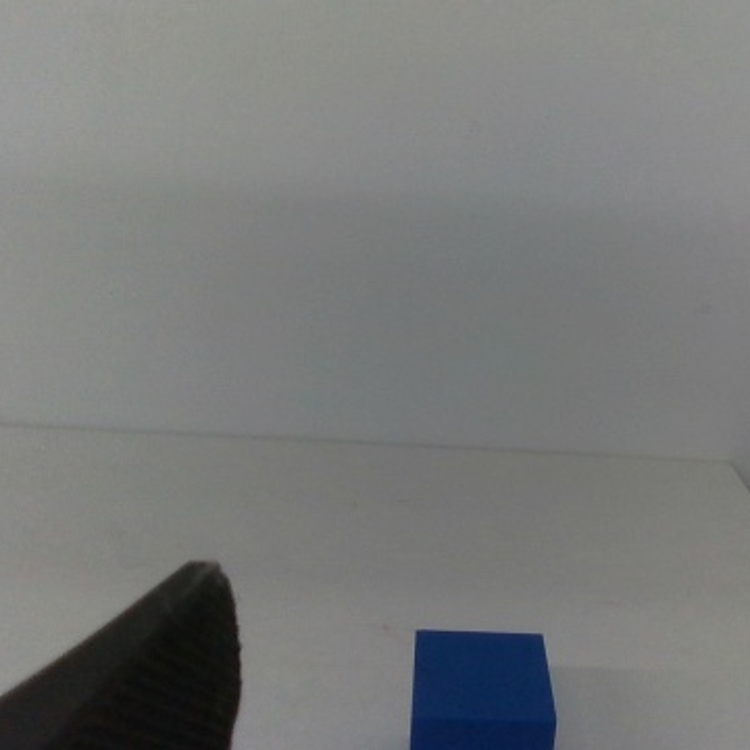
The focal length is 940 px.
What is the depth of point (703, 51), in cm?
59.6
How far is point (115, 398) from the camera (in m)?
0.658
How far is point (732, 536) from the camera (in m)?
0.578
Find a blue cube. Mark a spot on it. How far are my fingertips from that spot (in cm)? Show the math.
Where the fingertips would meet: at (531, 624), depth ≈ 11.9 cm
Blue cube: at (484, 688), depth ≈ 33.9 cm
Ahead = object depth - fingertip depth = 33.9 - 11.9 = 22.0 cm
Right of the fingertips ≈ -0.5 cm
Down from the fingertips ≈ 8.1 cm
Total distance = √(ahead² + right² + down²) = √(22.0² + (-0.5)² + 8.1²) = 23.4 cm
